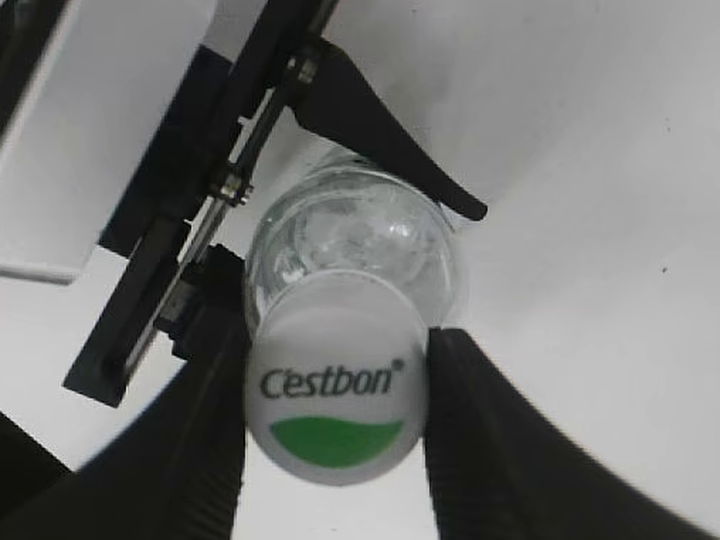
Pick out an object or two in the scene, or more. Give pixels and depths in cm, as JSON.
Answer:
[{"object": "white cap", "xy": [338, 400], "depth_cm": 10.9}]

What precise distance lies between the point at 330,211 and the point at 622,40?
0.15 metres

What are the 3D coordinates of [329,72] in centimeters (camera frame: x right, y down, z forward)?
(-0.8, -5.4, 18.7)

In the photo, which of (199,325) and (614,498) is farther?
(199,325)

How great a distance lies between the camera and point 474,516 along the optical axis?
0.297 ft

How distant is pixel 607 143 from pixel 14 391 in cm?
27.1

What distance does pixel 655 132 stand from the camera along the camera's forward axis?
26.5 centimetres

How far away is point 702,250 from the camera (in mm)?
274

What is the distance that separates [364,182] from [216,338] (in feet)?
0.25

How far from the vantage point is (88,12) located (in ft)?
0.36

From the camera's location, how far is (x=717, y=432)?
291mm

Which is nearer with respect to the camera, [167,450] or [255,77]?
[167,450]

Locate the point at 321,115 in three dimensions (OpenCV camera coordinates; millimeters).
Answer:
(-11, -43, 190)

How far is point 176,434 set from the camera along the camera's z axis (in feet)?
0.28

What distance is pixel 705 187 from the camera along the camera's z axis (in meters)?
0.27

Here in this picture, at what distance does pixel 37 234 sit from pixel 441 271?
9.5 cm

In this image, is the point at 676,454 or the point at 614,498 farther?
the point at 676,454

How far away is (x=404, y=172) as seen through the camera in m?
0.20
